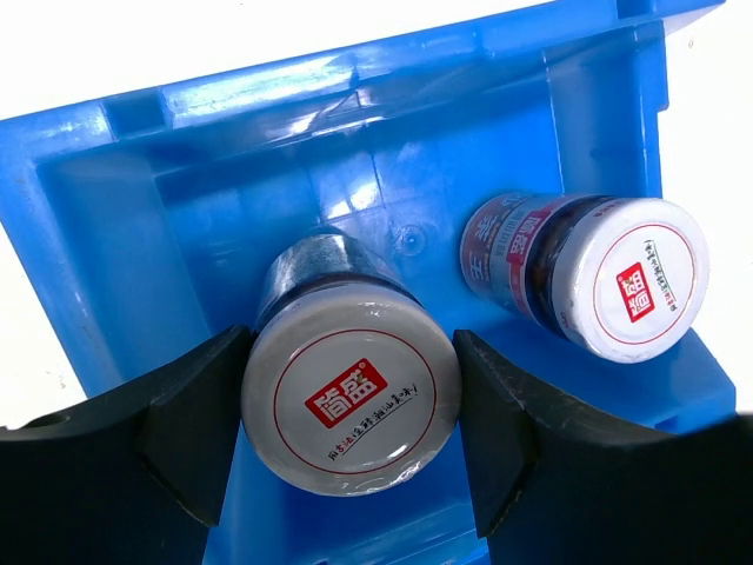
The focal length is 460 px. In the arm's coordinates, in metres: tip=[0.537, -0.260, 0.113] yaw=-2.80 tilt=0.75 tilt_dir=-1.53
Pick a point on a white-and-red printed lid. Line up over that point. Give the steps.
White-and-red printed lid: pixel (351, 399)
Going straight down, the gripper lands at: (351, 338)
Offset right in the image ≈ -0.007 m
Offset up in the image ≈ -0.007 m
Image right, in the arm's axes = (cos(yaw), sin(yaw)) = (cos(-2.80), sin(-2.80)) = (-0.942, -0.335)
Image up, in the arm's axes = (-sin(yaw), cos(yaw)) = (0.335, -0.942)
Move = offset right · image right + offset up · image up = -0.007 · (-0.942, -0.335) + (-0.007) · (0.335, -0.942) = (0.004, 0.009) m
Goal = tip + move = (0.537, -0.260) + (0.004, 0.009) = (0.541, -0.251) m
Distance to move = √(0.004² + 0.009²) = 0.010 m
Lined up before moving (within 0.02 m)? 0.010 < 0.02, so yes
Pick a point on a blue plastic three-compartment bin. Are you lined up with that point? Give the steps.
Blue plastic three-compartment bin: pixel (150, 203)
Going straight down, the gripper lands at: (351, 338)
Offset right in the image ≈ -0.068 m
Offset up in the image ≈ 0.043 m
Image right, in the arm's axes = (cos(yaw), sin(yaw)) = (cos(-2.80), sin(-2.80)) = (-0.942, -0.335)
Image up, in the arm's axes = (-sin(yaw), cos(yaw)) = (0.335, -0.942)
Move = offset right · image right + offset up · image up = -0.068 · (-0.942, -0.335) + 0.043 · (0.335, -0.942) = (0.078, -0.018) m
Goal = tip + move = (0.537, -0.260) + (0.078, -0.018) = (0.615, -0.278) m
Distance to move = √(0.078² + (-0.018)²) = 0.080 m
Lined up (within 0.02 m)? 0.080 ≥ 0.02, so no
